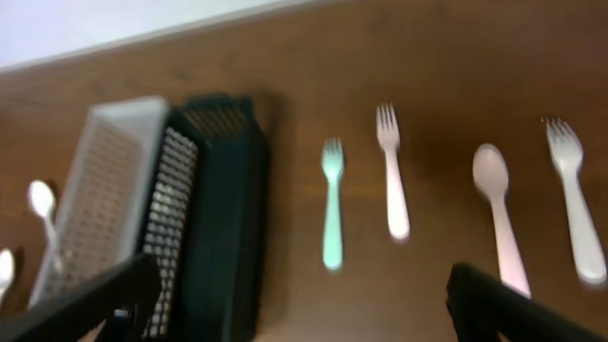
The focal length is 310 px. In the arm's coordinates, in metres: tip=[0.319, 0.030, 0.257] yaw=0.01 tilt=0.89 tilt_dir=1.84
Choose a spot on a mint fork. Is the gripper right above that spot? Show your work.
Mint fork: pixel (331, 205)
Going straight down, the gripper lands at: (377, 300)
Offset right in the image: about -0.045 m
Offset up in the image: about 0.106 m
Image right, in the arm's axes = (cos(yaw), sin(yaw)) = (cos(0.01), sin(0.01)) = (1.000, 0.010)
Image up, in the arm's axes = (-sin(yaw), cos(yaw)) = (-0.010, 1.000)
Move = offset right * image right + offset up * image up = -0.045 * (1.000, 0.010) + 0.106 * (-0.010, 1.000) = (-0.046, 0.106) m
New position = tip + move = (0.319, 0.030) + (-0.046, 0.106) = (0.273, 0.136) m
Distance to move = sqrt((-0.046)^2 + 0.106^2) = 0.116 m
Lined up (within 0.02 m)? 0.116 >= 0.02, so no
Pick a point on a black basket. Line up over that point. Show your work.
Black basket: pixel (214, 209)
Going straight down, the gripper lands at: (377, 300)
Offset right in the image: about -0.202 m
Offset up in the image: about 0.112 m
Image right, in the arm's axes = (cos(yaw), sin(yaw)) = (cos(0.01), sin(0.01)) = (1.000, 0.010)
Image up, in the arm's axes = (-sin(yaw), cos(yaw)) = (-0.010, 1.000)
Move = offset right * image right + offset up * image up = -0.202 * (1.000, 0.010) + 0.112 * (-0.010, 1.000) = (-0.203, 0.110) m
New position = tip + move = (0.319, 0.030) + (-0.203, 0.110) = (0.116, 0.140) m
Distance to move = sqrt((-0.203)^2 + 0.110^2) = 0.231 m
Already lined up (within 0.02 m)? 0.231 >= 0.02, so no
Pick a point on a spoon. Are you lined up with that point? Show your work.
Spoon: pixel (499, 213)
Going straight down, the gripper lands at: (377, 300)
Offset right in the image: about 0.131 m
Offset up in the image: about 0.083 m
Image right, in the arm's axes = (cos(yaw), sin(yaw)) = (cos(0.01), sin(0.01)) = (1.000, 0.010)
Image up, in the arm's axes = (-sin(yaw), cos(yaw)) = (-0.010, 1.000)
Move = offset right * image right + offset up * image up = 0.131 * (1.000, 0.010) + 0.083 * (-0.010, 1.000) = (0.130, 0.084) m
New position = tip + move = (0.319, 0.030) + (0.130, 0.084) = (0.449, 0.114) m
Distance to move = sqrt(0.130^2 + 0.084^2) = 0.155 m
Lined up (within 0.02 m)? 0.155 >= 0.02, so no
